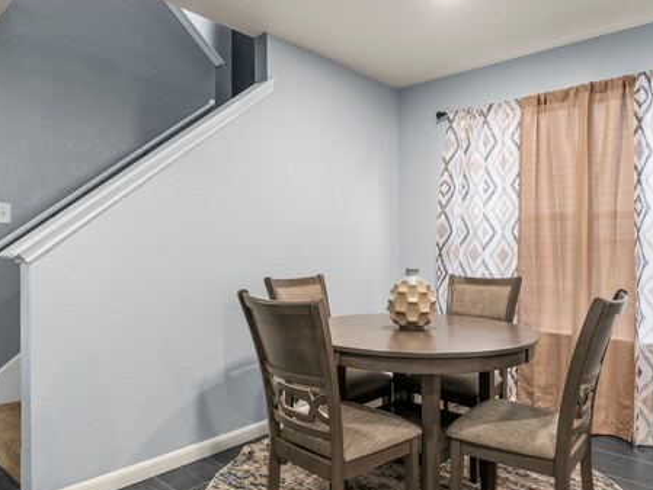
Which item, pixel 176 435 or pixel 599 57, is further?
pixel 599 57

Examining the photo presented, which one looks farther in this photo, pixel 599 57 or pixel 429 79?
pixel 429 79

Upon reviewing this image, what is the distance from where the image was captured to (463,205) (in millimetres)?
3743

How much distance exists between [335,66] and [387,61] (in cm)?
38

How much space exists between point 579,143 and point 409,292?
1.76 metres

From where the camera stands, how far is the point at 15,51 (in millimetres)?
3109

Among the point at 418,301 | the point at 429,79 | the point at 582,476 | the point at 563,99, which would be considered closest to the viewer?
the point at 582,476

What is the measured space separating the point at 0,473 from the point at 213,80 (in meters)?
3.12

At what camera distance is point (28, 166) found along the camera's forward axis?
10.4 feet

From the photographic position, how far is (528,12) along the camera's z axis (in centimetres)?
282

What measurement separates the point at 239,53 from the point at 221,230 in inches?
81.6

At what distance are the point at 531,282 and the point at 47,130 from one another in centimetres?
335

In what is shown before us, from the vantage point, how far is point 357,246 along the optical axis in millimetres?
3797

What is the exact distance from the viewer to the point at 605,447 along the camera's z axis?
9.27 ft

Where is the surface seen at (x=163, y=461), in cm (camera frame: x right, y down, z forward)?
(-83, 111, 255)

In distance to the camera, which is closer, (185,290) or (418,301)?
(418,301)

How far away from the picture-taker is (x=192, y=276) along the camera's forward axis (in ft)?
8.96

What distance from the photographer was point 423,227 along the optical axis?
4.04 m

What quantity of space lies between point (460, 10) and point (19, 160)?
2796 mm

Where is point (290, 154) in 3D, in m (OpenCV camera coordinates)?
(-0.24, -0.59, 3.30)

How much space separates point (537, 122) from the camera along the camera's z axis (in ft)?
11.0

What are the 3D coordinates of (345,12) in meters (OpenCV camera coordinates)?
(0.11, -1.33, 2.86)

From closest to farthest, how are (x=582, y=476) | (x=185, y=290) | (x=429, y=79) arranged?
(x=582, y=476) < (x=185, y=290) < (x=429, y=79)
